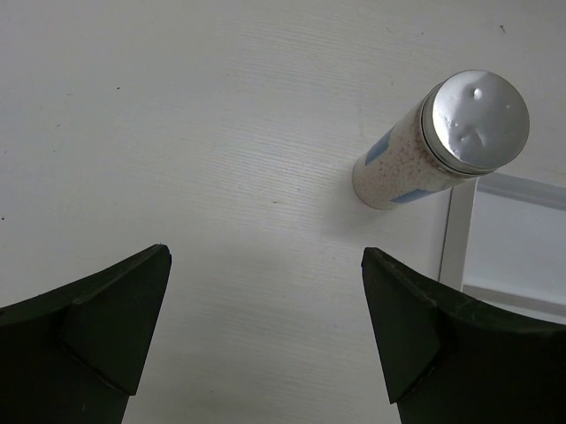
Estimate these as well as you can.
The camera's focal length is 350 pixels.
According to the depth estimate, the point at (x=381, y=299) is 12.3 cm from the camera.
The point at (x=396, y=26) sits 35.6 cm from the camera.
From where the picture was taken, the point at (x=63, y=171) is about 31.5 cm away.
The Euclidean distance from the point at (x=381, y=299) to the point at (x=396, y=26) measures 33.6 cm.
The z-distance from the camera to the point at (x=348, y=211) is 32.8 cm.
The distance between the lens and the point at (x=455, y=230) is 31.5 cm.
